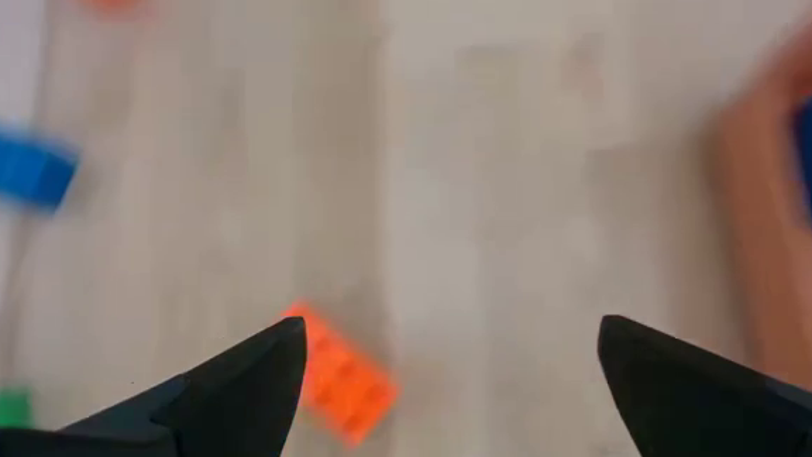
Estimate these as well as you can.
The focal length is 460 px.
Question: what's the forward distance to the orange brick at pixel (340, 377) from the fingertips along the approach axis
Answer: Approximately 7.1 cm.

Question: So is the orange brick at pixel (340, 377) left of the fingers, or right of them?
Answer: Left.

